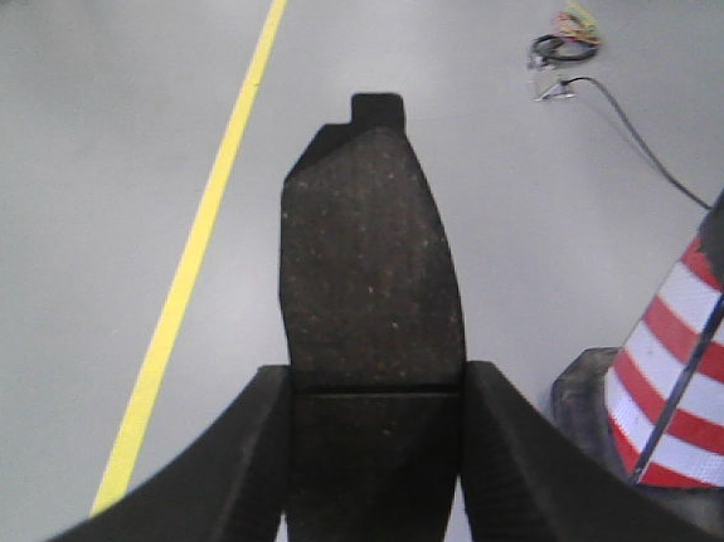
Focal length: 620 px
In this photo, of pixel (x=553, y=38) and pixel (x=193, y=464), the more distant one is pixel (x=553, y=38).
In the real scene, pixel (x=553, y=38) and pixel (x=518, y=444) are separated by 2.20 m, point to point.
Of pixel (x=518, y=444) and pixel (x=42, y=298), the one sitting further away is pixel (x=42, y=298).
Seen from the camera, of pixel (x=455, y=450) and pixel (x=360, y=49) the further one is pixel (x=360, y=49).
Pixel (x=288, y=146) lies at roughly 1.81 m from the camera.
